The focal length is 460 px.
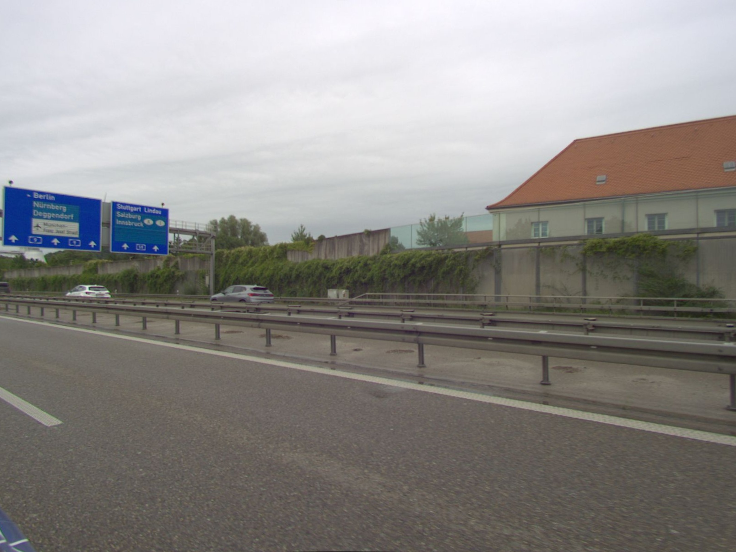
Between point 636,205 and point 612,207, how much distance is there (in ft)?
3.96

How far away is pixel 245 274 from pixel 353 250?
2062cm

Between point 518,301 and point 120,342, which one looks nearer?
point 120,342

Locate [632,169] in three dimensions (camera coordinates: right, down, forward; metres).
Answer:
(16.88, -6.65, 30.31)

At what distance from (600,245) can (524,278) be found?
462cm

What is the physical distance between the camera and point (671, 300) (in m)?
23.0

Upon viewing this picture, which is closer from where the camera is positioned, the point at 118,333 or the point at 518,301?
the point at 118,333

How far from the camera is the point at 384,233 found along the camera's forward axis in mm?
37359

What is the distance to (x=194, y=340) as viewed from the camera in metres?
11.5

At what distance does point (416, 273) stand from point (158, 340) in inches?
934

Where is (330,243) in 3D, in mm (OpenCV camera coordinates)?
(-3520, -2956, 43154)

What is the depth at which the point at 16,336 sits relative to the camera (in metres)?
12.7

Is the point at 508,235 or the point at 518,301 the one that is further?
the point at 508,235

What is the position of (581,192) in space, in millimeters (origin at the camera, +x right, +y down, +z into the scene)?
(13819, -5284, 30541)

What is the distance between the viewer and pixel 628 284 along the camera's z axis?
2462 cm

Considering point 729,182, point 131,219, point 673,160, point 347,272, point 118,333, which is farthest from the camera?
point 131,219

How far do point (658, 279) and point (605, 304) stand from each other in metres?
2.87

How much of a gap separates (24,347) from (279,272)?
38.8m

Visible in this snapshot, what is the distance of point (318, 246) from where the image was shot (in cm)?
4498

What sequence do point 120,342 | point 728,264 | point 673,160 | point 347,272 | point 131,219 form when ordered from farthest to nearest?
point 131,219 > point 347,272 > point 673,160 > point 728,264 > point 120,342

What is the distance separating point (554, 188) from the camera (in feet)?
105

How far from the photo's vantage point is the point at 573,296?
26245 mm

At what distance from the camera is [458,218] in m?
45.0
